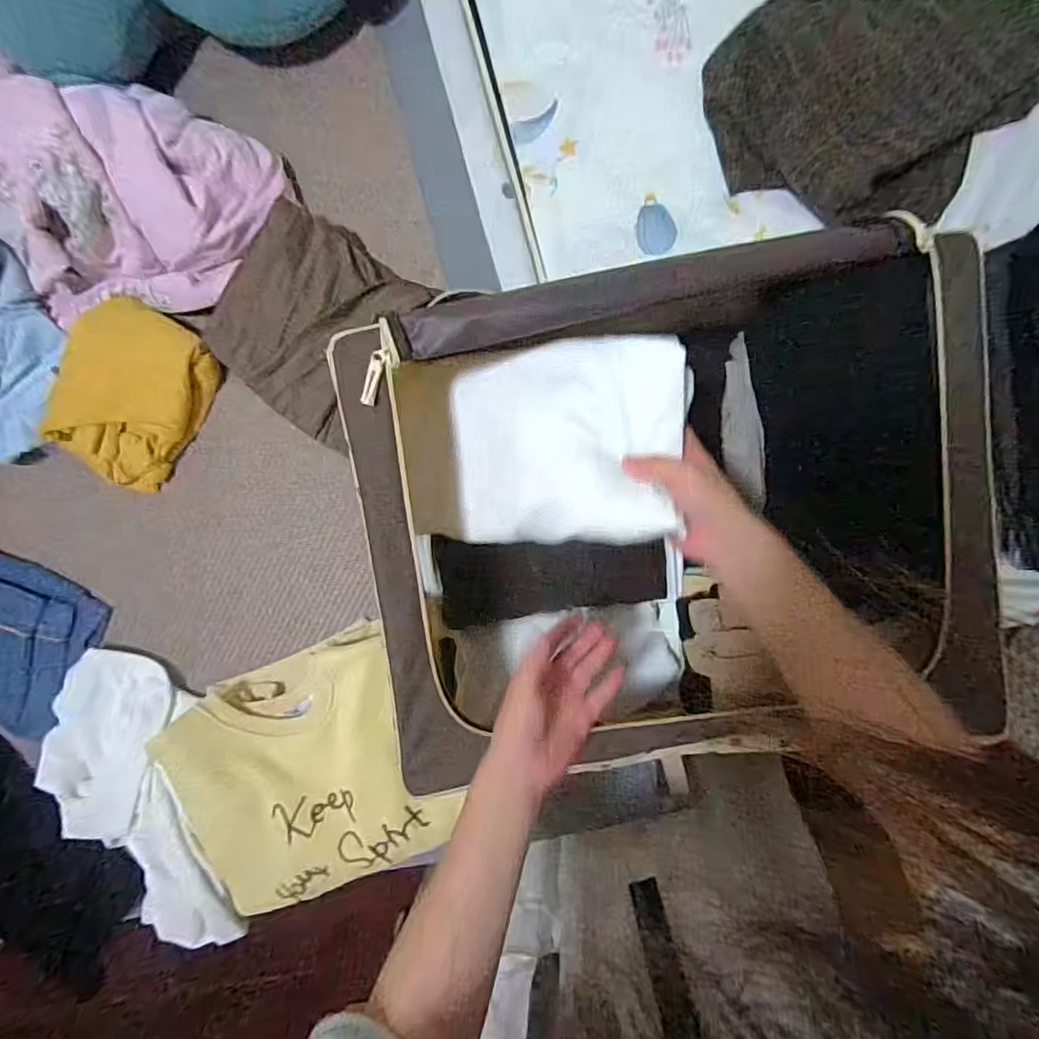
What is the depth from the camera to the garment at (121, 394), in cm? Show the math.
Edges: (169, 316), (90, 469)
True span parallel to the image plane ≈ 21.7 cm
Span in pixels = √((169 - 90)² + (469 - 316)²) = 172 px
Focal length ≈ 540 px
Depth = focal length × true span / span in pixels = 540 × 21.7 / 172 = 68.1 cm
